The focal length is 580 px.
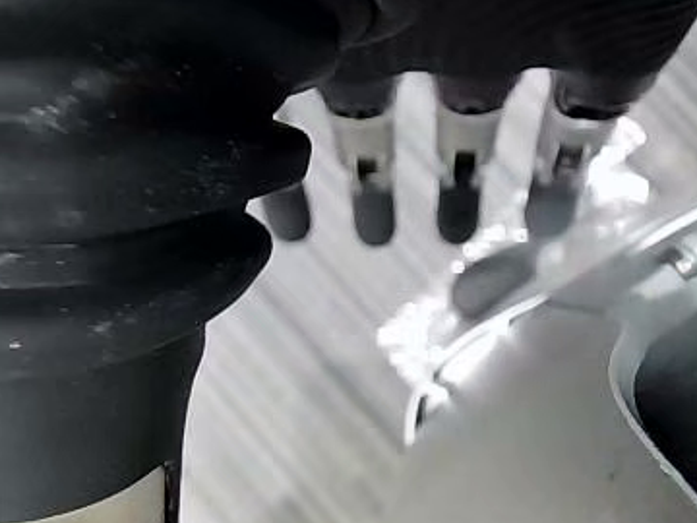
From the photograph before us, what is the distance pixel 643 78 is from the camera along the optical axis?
102 mm

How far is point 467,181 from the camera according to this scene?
0.507 feet

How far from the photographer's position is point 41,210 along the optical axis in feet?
0.17

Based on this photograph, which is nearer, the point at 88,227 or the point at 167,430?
the point at 88,227

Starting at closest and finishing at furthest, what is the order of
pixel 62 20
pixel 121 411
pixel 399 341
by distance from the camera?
pixel 62 20 → pixel 121 411 → pixel 399 341

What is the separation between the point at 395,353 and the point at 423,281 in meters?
0.07

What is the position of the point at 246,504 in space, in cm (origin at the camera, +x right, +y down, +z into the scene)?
(-9.8, 23.7, 56.1)

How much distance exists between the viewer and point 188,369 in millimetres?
76

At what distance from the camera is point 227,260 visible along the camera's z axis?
0.07m

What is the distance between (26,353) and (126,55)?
0.03 meters

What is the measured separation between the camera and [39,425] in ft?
0.21

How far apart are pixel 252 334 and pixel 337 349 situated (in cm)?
8.6

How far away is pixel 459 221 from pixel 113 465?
123 millimetres

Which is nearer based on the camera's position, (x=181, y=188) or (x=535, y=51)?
(x=181, y=188)

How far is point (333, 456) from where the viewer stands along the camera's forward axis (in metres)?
0.55

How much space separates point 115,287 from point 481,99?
79 millimetres

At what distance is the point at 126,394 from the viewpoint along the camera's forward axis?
6.8cm

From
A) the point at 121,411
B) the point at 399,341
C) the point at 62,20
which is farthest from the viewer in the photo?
the point at 399,341

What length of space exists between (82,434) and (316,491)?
526 millimetres

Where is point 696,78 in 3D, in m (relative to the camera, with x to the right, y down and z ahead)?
(0.337, -0.177, 0.558)

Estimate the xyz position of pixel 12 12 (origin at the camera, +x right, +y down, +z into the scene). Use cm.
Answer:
(-2.3, -1.7, 4.3)

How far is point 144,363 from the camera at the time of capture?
6.8cm
